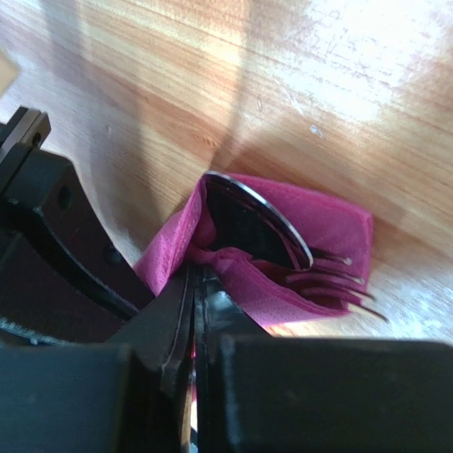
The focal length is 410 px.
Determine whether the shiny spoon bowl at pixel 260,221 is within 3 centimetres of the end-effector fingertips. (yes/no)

No.

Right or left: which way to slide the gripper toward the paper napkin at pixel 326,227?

Right, judging by the image.

